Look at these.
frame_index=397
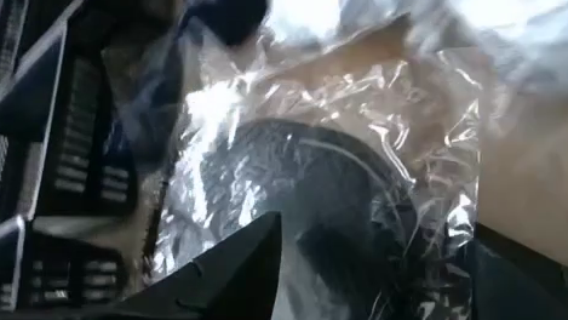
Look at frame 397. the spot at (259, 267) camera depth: 8 cm
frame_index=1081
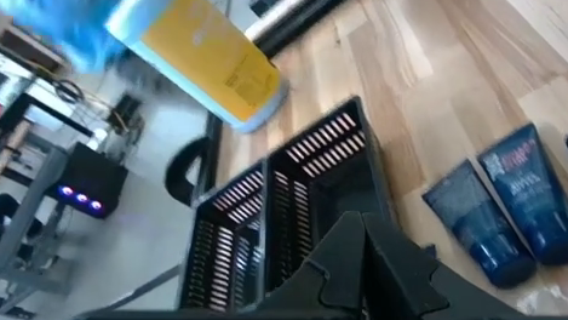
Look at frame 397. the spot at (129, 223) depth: 24 cm
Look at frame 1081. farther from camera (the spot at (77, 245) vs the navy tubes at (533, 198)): the spot at (77, 245)
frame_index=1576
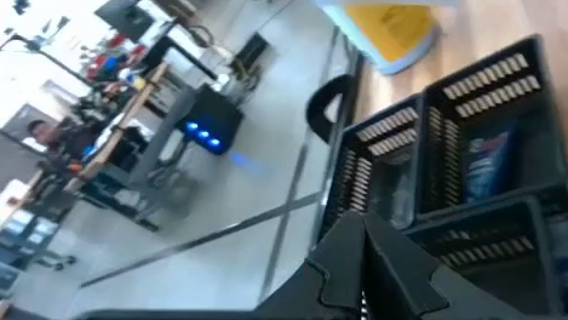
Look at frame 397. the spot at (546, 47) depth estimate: 10 cm
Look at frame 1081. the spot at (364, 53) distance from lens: 48 cm
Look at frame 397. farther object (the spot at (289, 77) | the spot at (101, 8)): the spot at (101, 8)
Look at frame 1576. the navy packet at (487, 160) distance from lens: 32 cm
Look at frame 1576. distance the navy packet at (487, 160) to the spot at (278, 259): 191 cm
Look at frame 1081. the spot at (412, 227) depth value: 30 cm
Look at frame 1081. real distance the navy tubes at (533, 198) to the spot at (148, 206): 313 cm
